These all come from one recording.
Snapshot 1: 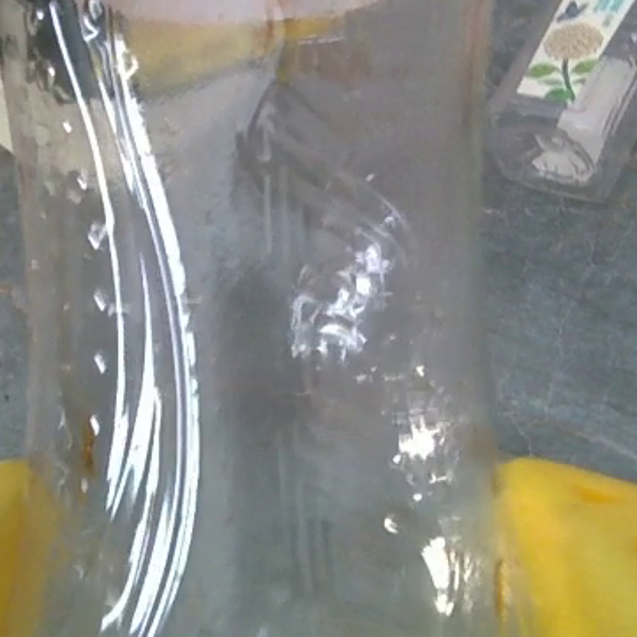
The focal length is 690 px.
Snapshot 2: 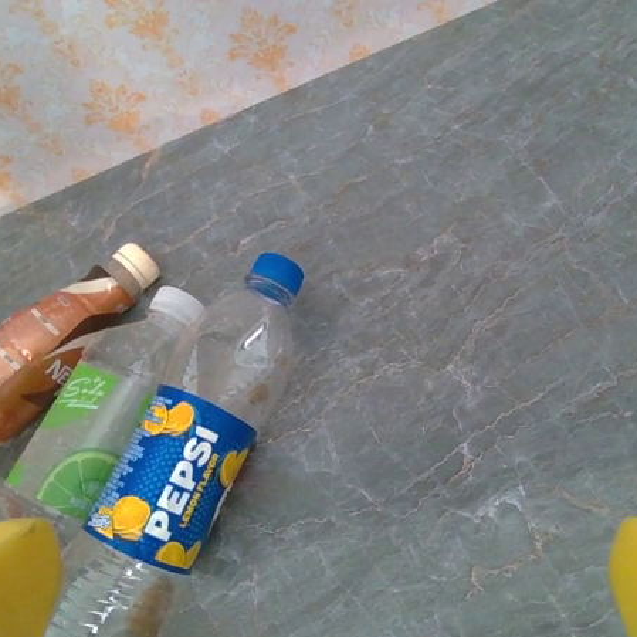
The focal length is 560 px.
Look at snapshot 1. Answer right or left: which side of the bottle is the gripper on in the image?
left
